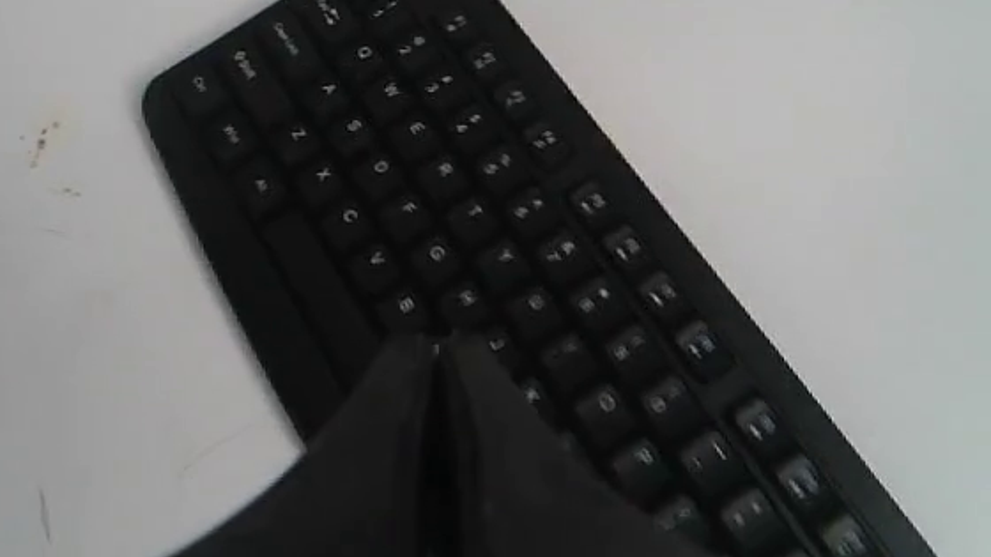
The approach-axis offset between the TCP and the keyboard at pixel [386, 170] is 19.6cm.
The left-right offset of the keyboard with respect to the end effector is 1.2cm to the left.
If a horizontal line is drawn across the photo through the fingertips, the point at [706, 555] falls below it.
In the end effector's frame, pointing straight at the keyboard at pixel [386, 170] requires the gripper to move down.
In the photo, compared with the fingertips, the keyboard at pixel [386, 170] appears higher.
